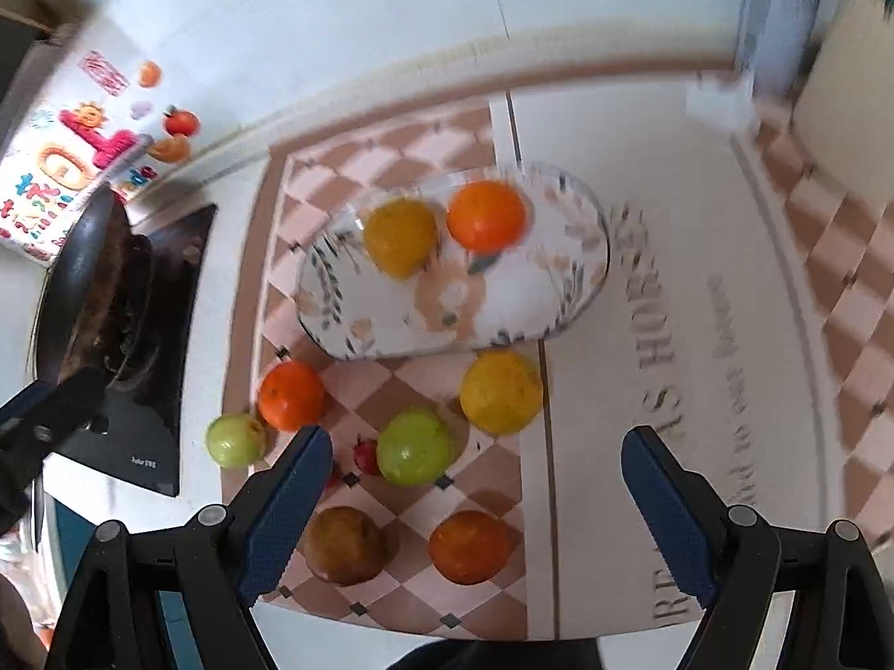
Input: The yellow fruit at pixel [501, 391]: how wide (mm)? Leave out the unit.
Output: 56
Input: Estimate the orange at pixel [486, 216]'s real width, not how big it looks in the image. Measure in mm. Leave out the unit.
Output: 64
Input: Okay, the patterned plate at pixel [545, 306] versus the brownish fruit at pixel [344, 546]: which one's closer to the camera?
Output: brownish fruit
